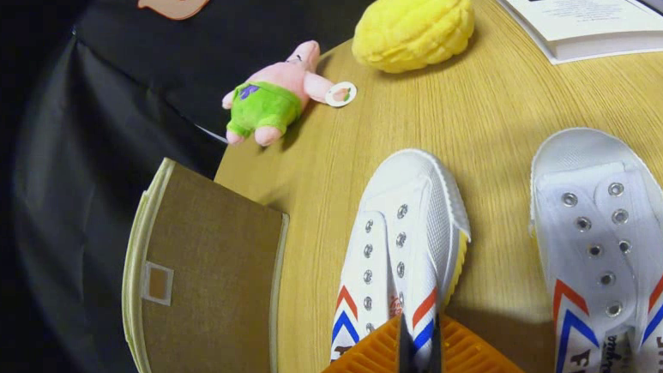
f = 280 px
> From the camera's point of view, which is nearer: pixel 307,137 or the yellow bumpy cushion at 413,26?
yellow bumpy cushion at 413,26
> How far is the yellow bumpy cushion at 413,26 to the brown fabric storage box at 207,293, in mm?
382
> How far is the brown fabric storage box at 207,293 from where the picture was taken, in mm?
251
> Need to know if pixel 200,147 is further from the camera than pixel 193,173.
Yep.
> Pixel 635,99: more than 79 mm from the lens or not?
Yep.
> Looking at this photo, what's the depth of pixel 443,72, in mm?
295
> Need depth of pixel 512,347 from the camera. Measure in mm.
123
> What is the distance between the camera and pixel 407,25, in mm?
254
